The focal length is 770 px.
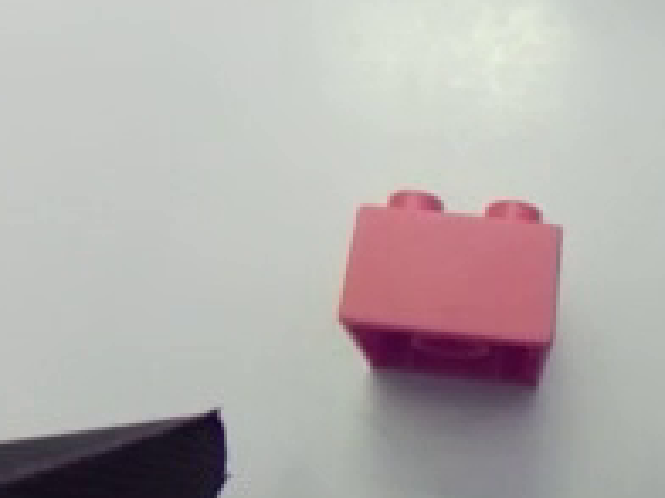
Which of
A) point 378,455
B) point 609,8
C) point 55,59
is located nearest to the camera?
point 378,455

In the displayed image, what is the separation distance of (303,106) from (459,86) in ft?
0.111

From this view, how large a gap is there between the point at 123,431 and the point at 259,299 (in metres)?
0.064

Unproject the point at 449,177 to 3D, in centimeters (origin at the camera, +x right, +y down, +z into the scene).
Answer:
(2.3, -1.4, 15.2)

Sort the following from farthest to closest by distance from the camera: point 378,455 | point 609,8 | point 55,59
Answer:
point 55,59
point 609,8
point 378,455

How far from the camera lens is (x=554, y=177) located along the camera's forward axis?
5.82 inches

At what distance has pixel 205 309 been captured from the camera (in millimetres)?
152

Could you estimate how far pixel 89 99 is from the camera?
0.177 meters

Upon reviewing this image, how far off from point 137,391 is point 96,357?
1.2cm

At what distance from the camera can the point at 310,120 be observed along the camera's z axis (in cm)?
16.3

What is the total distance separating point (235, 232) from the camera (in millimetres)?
157

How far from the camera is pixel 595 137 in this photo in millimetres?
149

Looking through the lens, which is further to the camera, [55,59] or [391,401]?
[55,59]

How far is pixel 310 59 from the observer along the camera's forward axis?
169 mm

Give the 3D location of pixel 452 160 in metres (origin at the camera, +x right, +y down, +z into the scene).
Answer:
(0.024, -0.018, 0.153)

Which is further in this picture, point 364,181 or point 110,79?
point 110,79

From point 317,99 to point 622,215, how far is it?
0.069m

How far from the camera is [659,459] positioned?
0.411 feet

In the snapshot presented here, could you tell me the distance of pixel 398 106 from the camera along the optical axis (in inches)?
6.31

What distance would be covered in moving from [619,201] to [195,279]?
86 millimetres

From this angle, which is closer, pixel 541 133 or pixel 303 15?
pixel 541 133

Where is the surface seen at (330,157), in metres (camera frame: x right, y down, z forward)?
(-0.001, -0.019, 0.159)

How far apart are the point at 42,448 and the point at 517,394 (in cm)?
8.7
